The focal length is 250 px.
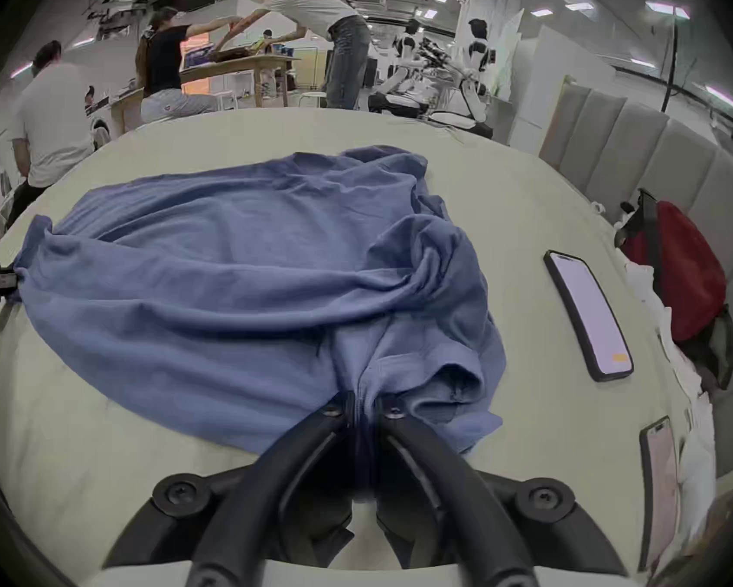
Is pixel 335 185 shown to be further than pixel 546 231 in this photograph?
No

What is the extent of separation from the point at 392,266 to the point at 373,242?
0.023 m

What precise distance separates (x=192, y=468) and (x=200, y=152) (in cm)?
49.0

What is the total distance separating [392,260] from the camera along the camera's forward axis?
16.9 cm

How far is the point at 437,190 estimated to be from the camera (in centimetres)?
30.0

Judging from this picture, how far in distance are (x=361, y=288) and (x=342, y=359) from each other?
0.157 feet

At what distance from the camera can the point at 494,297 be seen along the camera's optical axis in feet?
0.609

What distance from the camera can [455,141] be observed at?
1.784 feet

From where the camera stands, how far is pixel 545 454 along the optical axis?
0.106 meters

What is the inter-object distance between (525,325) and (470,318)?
69 millimetres

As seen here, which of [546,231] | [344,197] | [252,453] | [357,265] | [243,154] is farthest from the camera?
[243,154]

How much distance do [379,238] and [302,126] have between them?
0.493 meters

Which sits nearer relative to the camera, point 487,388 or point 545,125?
point 487,388

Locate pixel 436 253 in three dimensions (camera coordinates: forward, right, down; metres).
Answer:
(0.150, 0.044, -0.025)

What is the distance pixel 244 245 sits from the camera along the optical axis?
18.0 centimetres

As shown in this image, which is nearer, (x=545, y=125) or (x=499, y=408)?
(x=499, y=408)

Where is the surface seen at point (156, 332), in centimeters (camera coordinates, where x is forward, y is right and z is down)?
(12.1, -13.6, 2.6)

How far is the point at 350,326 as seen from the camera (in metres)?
0.139

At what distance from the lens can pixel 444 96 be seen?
2.615 metres

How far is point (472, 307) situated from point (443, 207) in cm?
13.8

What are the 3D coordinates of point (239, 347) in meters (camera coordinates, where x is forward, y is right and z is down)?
(0.127, -0.072, 0.031)

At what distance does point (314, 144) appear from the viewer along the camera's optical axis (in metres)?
0.377

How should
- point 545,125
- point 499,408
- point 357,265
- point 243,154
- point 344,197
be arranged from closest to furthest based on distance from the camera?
point 499,408
point 357,265
point 344,197
point 243,154
point 545,125
